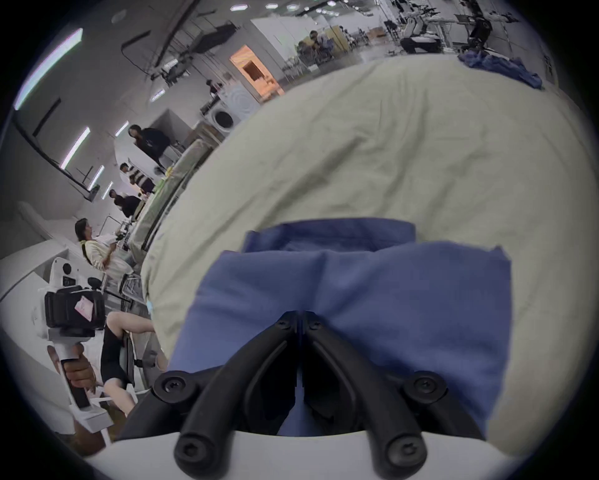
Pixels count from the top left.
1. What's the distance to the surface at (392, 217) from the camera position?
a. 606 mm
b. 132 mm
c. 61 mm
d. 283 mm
b
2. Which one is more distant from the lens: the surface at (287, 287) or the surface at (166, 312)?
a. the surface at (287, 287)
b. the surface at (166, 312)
b
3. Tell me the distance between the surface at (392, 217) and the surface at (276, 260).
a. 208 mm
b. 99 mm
b
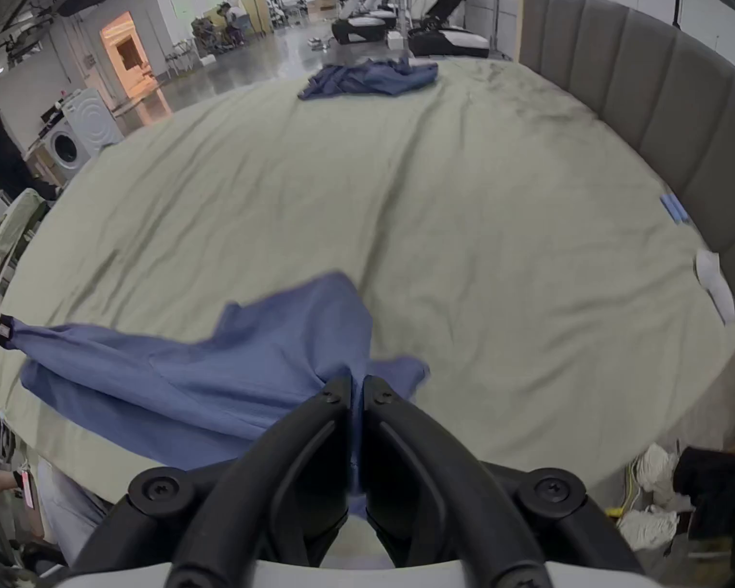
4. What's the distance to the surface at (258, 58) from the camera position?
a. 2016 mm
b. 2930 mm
b
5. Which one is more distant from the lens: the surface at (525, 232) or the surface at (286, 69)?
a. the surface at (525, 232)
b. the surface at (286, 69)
b
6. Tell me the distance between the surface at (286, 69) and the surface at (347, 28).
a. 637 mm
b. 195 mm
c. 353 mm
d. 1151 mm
d
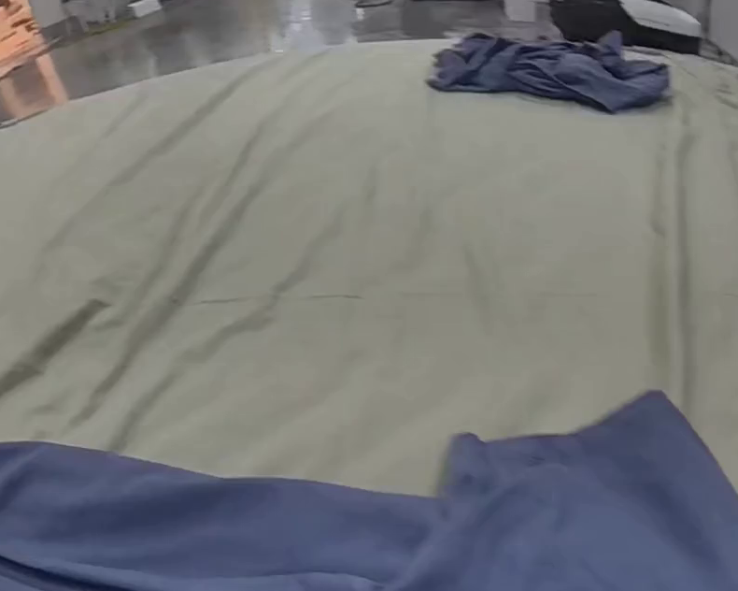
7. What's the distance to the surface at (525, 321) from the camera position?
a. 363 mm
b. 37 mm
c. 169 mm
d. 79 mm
a
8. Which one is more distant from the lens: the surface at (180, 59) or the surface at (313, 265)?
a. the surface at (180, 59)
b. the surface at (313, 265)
a
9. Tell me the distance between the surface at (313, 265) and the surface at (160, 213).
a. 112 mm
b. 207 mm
b
